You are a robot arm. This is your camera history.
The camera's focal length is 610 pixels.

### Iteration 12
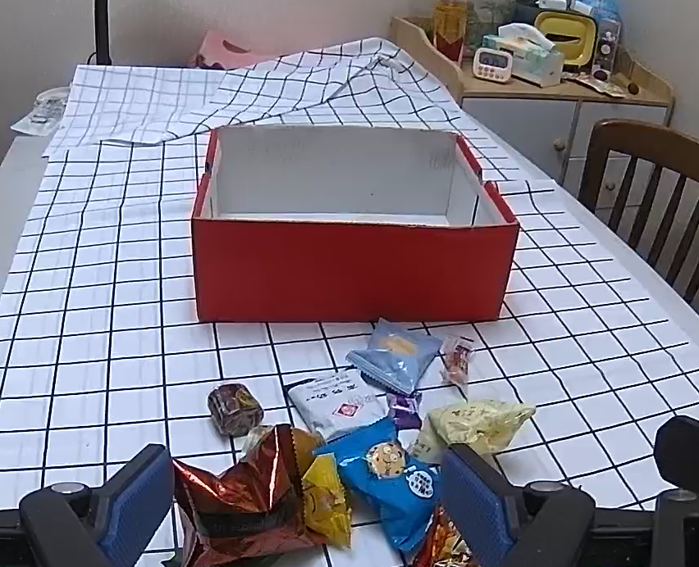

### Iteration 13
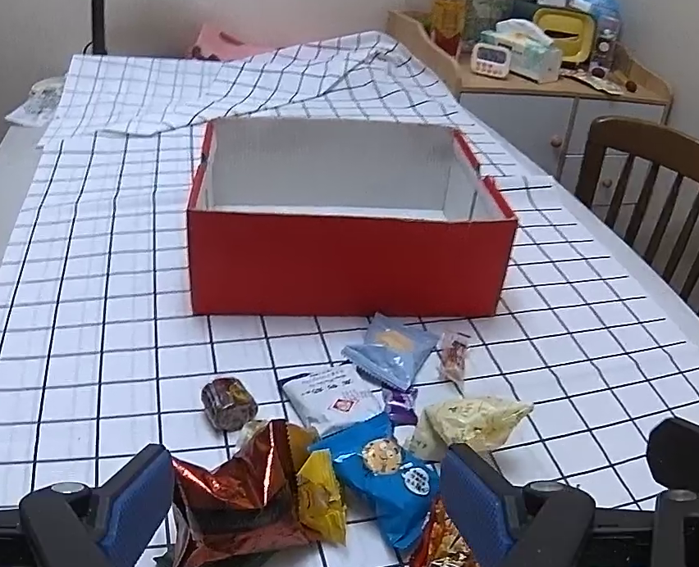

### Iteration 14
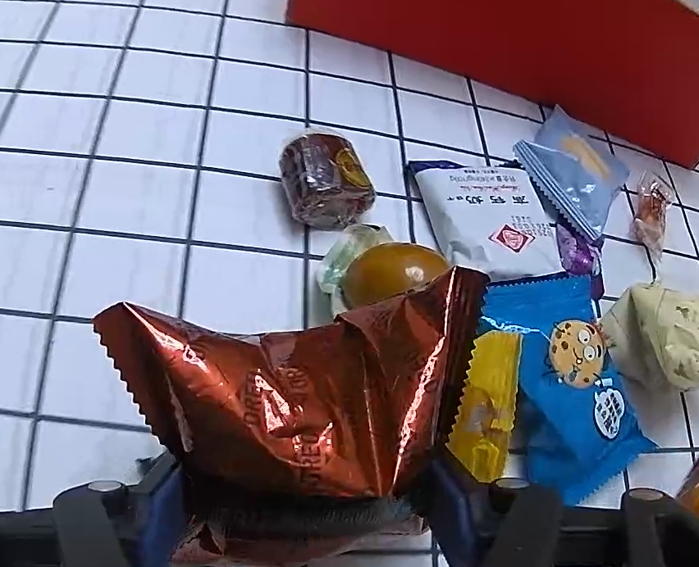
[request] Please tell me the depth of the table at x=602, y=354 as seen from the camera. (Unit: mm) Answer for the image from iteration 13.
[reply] 551
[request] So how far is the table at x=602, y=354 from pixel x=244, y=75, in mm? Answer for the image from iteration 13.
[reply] 819
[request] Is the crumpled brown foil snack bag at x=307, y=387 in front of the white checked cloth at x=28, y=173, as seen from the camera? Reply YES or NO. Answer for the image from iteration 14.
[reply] YES
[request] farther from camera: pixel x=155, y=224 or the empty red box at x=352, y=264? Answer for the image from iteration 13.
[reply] pixel x=155, y=224
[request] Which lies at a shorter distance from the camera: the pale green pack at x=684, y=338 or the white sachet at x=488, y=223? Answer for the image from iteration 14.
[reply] pale green pack
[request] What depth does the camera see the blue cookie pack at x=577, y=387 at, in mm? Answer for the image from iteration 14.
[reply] 216
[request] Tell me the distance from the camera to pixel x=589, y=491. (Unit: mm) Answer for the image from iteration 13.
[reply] 418
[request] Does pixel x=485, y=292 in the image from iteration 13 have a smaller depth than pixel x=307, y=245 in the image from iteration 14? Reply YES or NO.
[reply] NO
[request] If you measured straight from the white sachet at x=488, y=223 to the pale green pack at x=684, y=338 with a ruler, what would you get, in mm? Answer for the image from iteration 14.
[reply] 99
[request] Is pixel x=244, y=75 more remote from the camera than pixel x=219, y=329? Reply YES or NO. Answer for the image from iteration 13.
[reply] YES
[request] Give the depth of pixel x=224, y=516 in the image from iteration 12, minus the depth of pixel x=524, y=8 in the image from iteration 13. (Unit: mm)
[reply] -962
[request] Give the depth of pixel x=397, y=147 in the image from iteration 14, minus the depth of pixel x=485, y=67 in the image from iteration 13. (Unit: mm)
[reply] -877
